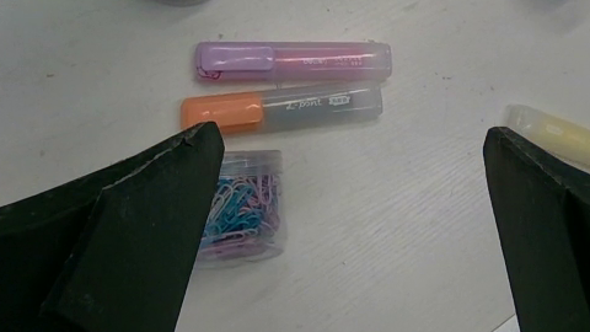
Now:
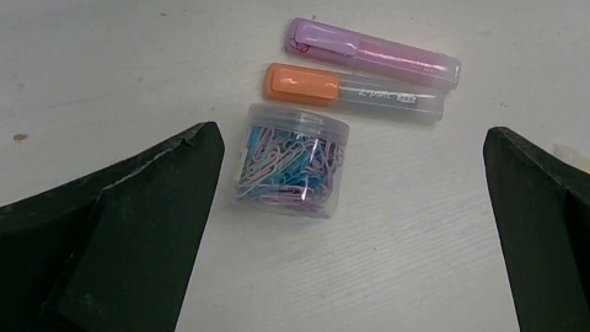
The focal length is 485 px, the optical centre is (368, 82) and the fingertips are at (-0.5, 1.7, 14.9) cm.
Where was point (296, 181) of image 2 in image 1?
[233, 226]
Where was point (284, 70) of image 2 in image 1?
[198, 104]
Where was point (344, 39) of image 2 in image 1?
[257, 54]
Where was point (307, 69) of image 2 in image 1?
[225, 96]
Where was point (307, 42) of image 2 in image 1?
[217, 67]
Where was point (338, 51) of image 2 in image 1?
[253, 68]
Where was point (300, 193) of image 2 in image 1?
[243, 237]
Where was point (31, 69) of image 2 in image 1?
out of view
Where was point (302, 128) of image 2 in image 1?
[227, 170]
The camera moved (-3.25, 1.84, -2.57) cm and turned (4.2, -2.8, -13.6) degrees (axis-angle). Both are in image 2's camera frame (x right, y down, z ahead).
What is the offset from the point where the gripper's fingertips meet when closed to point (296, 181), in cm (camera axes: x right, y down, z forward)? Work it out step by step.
In image 1: (233, 226)
Lens distortion: small
Without the rotation = (233, 226) rotated by (-4.2, 2.8, 13.6) degrees = (221, 229)
Shift in x = 221 − 296 = -75 px
Pixels from centre = 221 − 368 = -147 px
Depth = (focal length × move right − pixels from centre × move ahead) / shift = (485 × (-3.25) − (-147) × (-2.57)) / (-75) = (-1576.25 − 377.79) / (-75) = -1954.04 / (-75) = 26.1 cm
Right of the camera = (x − centre x) × depth / focal length = (296 − 368) × 26.1 / 485 = -3.9 cm
Down from the camera = (y − centre y) × depth / focal length = (181 − 82) × 26.1 / 485 = 5.3 cm
Offset = (right, down, depth) − fingertips = (-3.9, 5.3, 26.1) − (-0.5, 1.7, 14.9) = (-3.4, 3.6, 11.2) cm
If I closed now, would that point be between the fingertips? no
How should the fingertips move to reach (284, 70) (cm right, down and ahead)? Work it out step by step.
In image 1: (198, 104)
Lens distortion: small
Without the rotation = (198, 104) rotated by (-4.2, 2.8, 13.6) degrees = (219, 101)
Shift in x = 219 − 284 = -65 px
Pixels from centre = 219 − 368 = -149 px
Depth = (focal length × move right − pixels from centre × move ahead) / shift = (485 × (-3.25) − (-149) × (-2.57)) / (-65) = (-1576.25 − 382.93) / (-65) = -1959.18 / (-65) = 30.1 cm
Right of the camera = (x − centre x) × depth / focal length = (284 − 368) × 30.1 / 485 = -5.2 cm
Down from the camera = (y − centre y) × depth / focal length = (70 − 82) × 30.1 / 485 = -0.7 cm
Offset = (right, down, depth) − fingertips = (-5.2, -0.7, 30.1) − (-0.5, 1.7, 14.9) = (-4.7, -2.4, 15.2) cm
If I closed now, would that point be between the fingertips? no
